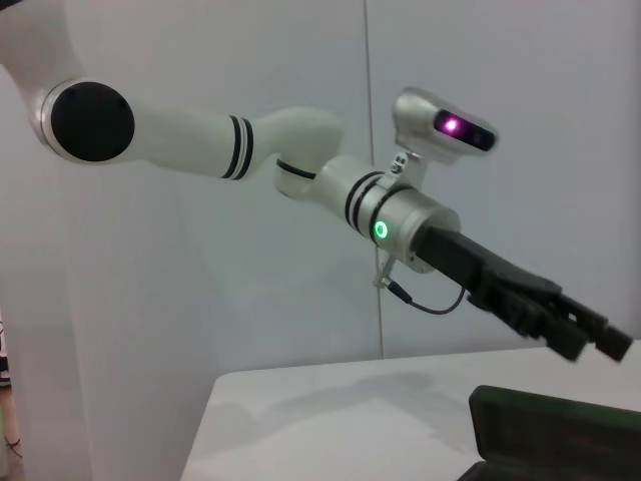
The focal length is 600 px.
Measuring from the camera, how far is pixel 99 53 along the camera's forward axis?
28.81 inches

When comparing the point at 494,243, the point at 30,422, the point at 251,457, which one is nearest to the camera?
the point at 251,457

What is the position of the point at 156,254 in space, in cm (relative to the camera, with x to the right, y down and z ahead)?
(-22.2, 1.6, 79.2)

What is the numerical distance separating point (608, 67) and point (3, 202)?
129.2 centimetres

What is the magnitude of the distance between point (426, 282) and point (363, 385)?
170 mm

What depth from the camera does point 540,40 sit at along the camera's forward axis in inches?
31.17

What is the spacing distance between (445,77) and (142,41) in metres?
0.377

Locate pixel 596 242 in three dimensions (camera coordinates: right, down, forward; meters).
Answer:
(0.376, 0.000, 0.856)

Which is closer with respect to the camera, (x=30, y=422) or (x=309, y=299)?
(x=309, y=299)

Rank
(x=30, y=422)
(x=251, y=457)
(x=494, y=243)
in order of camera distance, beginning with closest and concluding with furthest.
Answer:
(x=251, y=457) → (x=494, y=243) → (x=30, y=422)

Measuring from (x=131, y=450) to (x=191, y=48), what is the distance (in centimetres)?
53.9

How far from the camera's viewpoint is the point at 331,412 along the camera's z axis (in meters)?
0.703

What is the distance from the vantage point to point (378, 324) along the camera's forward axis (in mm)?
850

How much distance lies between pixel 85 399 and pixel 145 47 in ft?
1.513

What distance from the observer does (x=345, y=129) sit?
0.783m

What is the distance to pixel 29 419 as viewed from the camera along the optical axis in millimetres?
1563

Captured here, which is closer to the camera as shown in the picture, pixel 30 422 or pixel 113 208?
pixel 113 208

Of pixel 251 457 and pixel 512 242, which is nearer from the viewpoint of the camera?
pixel 251 457

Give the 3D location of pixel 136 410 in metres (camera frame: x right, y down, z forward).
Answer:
(-0.258, 0.228, 0.827)

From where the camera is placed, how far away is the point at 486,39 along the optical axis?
78.2cm

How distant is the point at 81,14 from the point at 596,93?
65.7 cm

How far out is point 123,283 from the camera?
79.3 centimetres

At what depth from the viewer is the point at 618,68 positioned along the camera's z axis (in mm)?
814
